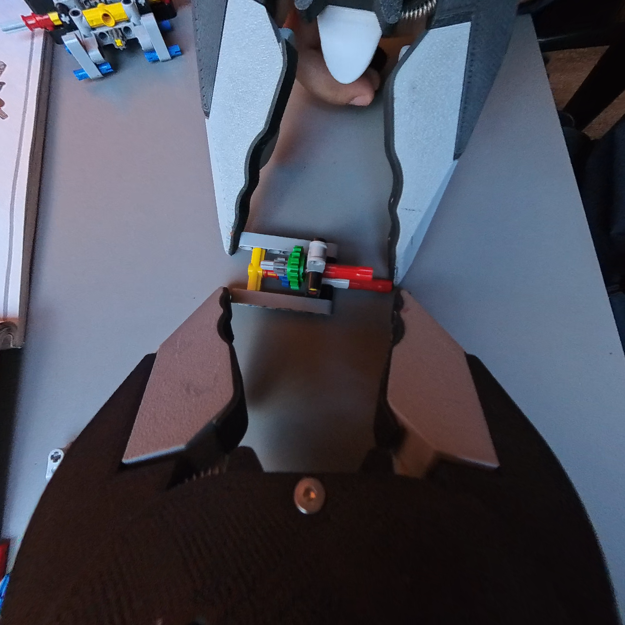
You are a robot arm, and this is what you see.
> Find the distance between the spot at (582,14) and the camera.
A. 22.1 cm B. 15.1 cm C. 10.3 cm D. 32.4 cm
A.
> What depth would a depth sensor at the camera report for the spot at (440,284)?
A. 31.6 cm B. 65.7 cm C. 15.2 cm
C.
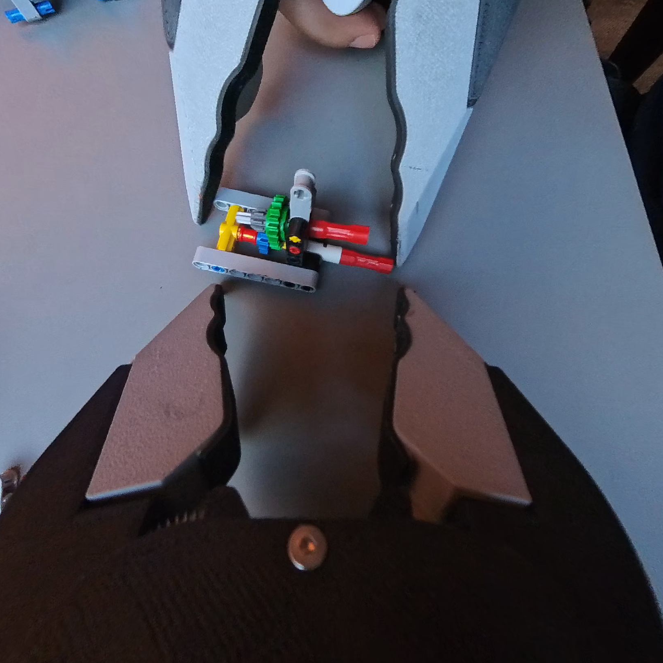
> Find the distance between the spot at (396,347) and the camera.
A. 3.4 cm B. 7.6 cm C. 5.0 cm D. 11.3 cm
D.
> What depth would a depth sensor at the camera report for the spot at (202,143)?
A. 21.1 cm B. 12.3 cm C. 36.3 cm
B.
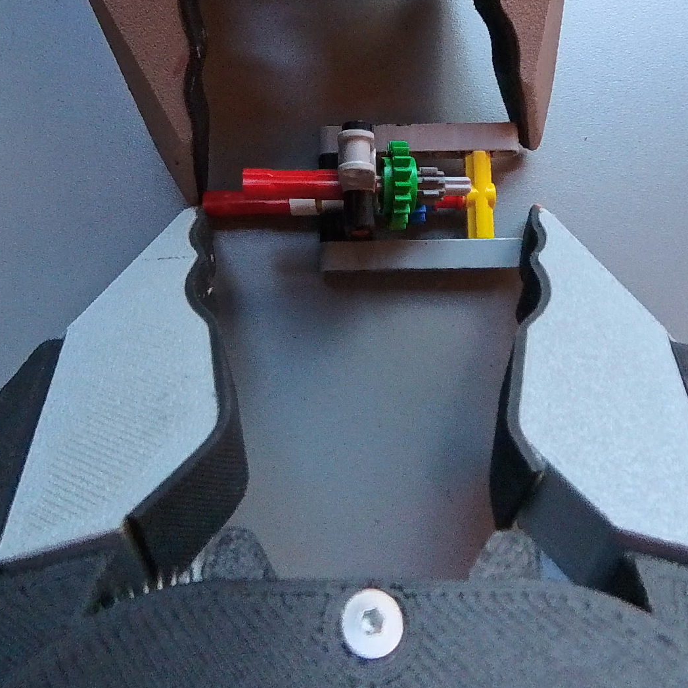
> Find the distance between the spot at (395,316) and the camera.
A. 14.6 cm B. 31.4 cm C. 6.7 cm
A.
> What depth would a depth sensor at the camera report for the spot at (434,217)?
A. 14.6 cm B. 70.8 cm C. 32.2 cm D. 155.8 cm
A.
